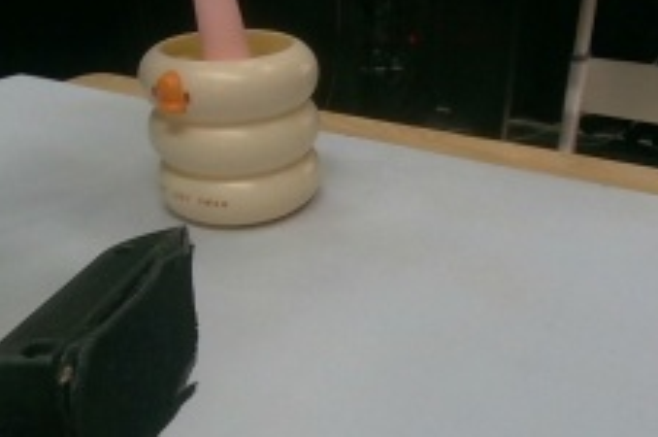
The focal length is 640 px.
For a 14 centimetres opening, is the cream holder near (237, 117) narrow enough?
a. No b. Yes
b
